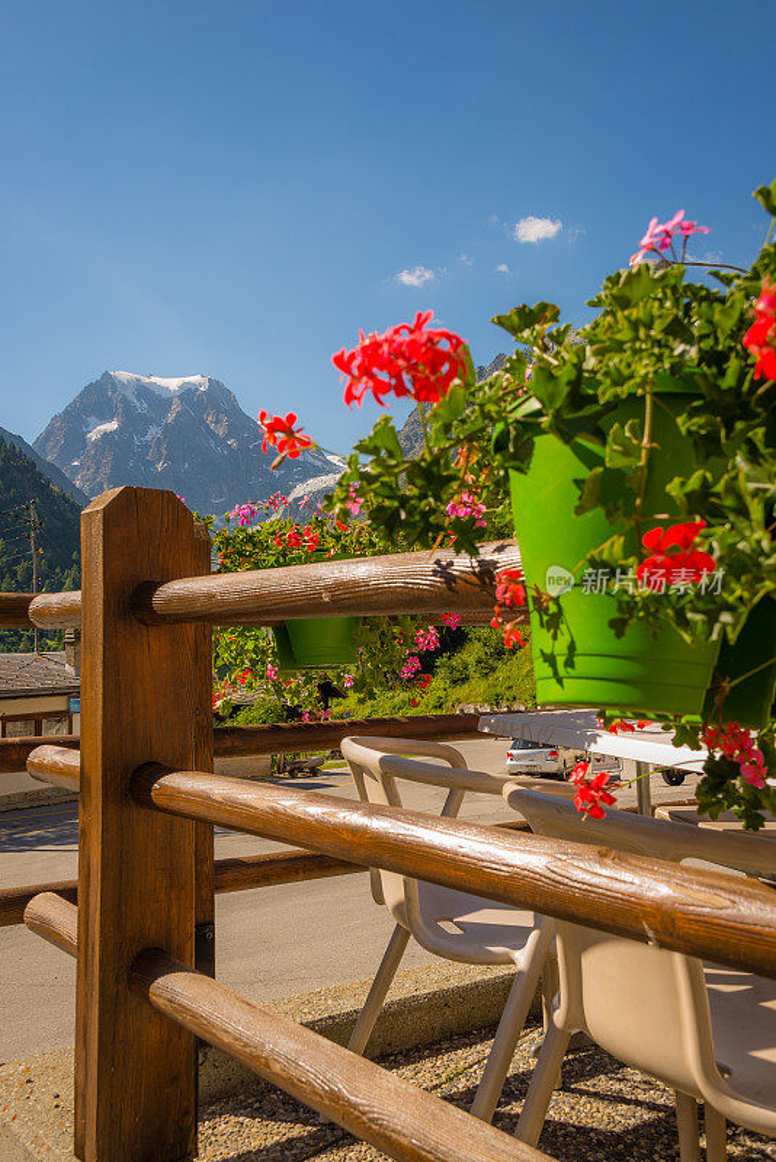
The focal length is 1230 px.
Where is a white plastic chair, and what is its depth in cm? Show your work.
Location: (446, 907)
Opposite edges: (397, 738), (490, 1119)
Apparent size = √((490 − 397)² + (1119 − 738)²) = 392 px
True size ≈ 66.5 cm
Depth = focal length × true size ÷ apparent size = 1230 × 66.5 ÷ 392 = 208.7 cm
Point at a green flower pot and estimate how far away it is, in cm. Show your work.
Location: (583, 612)
Opposite edges: (586, 440), (615, 708)
Apparent size = √((615 − 586)² + (708 − 440)²) = 270 px
True size ≈ 26.2 cm
Depth = focal length × true size ÷ apparent size = 1230 × 26.2 ÷ 270 = 119.4 cm
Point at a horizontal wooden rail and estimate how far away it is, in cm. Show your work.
Location: (301, 593)
Opposite edges: (0, 615), (519, 567)
Apparent size = √((519 − 0)² + (615 − 567)²) = 521 px
True size ≈ 65.3 cm
Depth = focal length × true size ÷ apparent size = 1230 × 65.3 ÷ 521 = 154.2 cm
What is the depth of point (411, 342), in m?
1.21
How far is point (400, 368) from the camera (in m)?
1.22
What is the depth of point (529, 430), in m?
1.22
